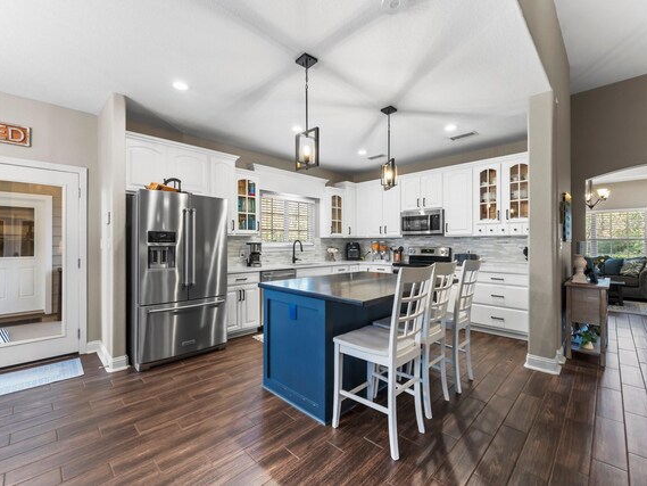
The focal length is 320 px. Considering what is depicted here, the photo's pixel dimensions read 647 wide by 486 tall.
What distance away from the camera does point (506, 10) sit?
6.54 feet

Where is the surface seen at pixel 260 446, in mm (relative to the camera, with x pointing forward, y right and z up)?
(1957, -385, -1253)

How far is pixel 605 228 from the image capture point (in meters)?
7.98

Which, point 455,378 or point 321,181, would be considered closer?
point 455,378

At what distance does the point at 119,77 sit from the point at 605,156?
560 cm

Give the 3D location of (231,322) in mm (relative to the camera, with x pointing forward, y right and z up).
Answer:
(4042, -1171, -1011)

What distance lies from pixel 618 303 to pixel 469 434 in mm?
6099

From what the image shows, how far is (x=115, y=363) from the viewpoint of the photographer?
3.12 metres

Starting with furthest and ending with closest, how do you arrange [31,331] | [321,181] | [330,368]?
[321,181], [31,331], [330,368]

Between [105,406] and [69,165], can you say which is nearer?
[105,406]

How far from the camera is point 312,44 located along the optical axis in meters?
2.34

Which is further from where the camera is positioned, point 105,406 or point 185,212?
point 185,212

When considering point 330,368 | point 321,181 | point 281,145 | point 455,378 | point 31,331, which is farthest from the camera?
point 321,181

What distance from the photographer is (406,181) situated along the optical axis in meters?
5.38

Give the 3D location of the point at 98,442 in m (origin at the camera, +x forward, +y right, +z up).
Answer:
(2.01, -1.42, -1.26)

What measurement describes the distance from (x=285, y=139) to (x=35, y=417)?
3.79 metres

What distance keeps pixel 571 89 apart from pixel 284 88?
13.0 feet

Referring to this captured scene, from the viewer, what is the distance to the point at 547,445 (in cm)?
194

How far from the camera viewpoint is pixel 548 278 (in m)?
3.01

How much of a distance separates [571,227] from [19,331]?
6292 mm

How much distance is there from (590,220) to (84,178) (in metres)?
10.6

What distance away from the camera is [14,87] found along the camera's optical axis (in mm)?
2996

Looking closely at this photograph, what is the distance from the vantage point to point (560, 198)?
130 inches
